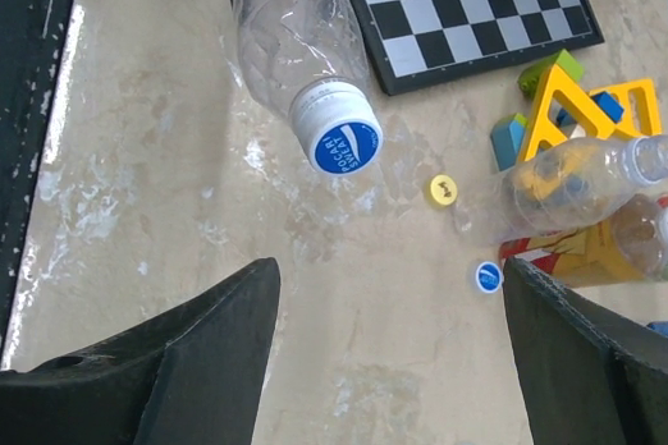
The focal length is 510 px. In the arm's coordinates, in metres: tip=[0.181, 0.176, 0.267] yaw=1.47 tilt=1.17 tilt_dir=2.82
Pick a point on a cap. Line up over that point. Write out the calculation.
Cap: pixel (338, 131)
Spot straight below the gripper: (234, 305)
Offset right in the picture ≈ -0.008 m (as if seen from straight overhead; perspective puts the point's pixel right of the landing spot)
Offset up in the picture ≈ 0.052 m
Picture right, in the arm's axes = (cos(yaw), sin(yaw)) = (cos(1.47), sin(1.47)) = (0.101, 0.995)
Picture up, in the arm's axes = (-sin(yaw), cos(yaw)) = (-0.995, 0.101)
Move = offset right · picture right + offset up · picture up = -0.008 · (0.101, 0.995) + 0.052 · (-0.995, 0.101) = (-0.053, -0.003) m
New position = tip + move = (0.181, 0.176) + (-0.053, -0.003) = (0.128, 0.173) m
Distance to move = √((-0.053)² + (-0.003)²) = 0.053 m
Lined up to begin with (within 0.02 m)? 0.053 ≥ 0.02, so no
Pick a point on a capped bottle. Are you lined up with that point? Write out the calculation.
Capped bottle: pixel (289, 10)
Spot straight below the gripper: (234, 305)
Offset right in the picture ≈ -0.023 m (as if seen from straight overhead; perspective puts the point's pixel right of the landing spot)
Offset up in the picture ≈ 0.110 m
Picture right, in the arm's axes = (cos(yaw), sin(yaw)) = (cos(1.47), sin(1.47)) = (0.101, 0.995)
Picture up, in the arm's axes = (-sin(yaw), cos(yaw)) = (-0.995, 0.101)
Move = offset right · picture right + offset up · picture up = -0.023 · (0.101, 0.995) + 0.110 · (-0.995, 0.101) = (-0.112, -0.012) m
New position = tip + move = (0.181, 0.176) + (-0.112, -0.012) = (0.069, 0.164) m
Distance to move = √((-0.112)² + (-0.012)²) = 0.113 m
Lined up (within 0.02 m)? 0.113 ≥ 0.02, so no
